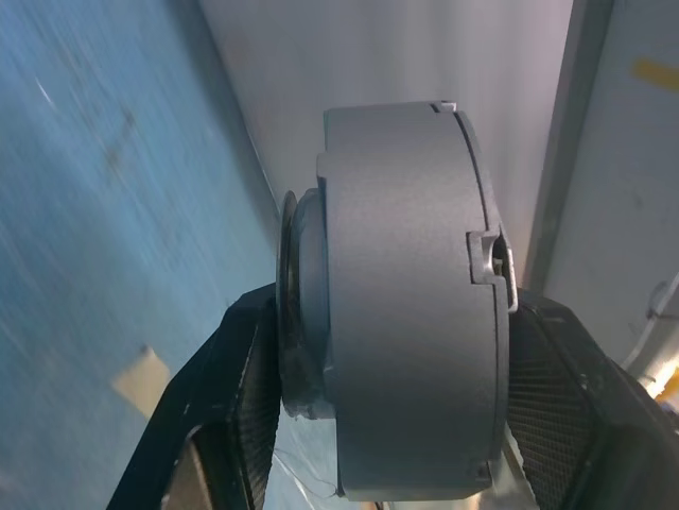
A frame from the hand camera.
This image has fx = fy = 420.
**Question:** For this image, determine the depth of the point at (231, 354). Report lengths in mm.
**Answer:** 72 millimeters

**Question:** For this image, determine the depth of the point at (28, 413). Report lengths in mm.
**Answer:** 108 millimeters

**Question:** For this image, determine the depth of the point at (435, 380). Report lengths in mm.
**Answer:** 70 millimeters

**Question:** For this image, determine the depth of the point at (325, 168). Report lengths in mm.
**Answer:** 83 millimeters

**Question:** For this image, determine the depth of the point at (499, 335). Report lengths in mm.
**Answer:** 71 millimeters

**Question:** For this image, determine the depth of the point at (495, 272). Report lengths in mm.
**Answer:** 75 millimeters

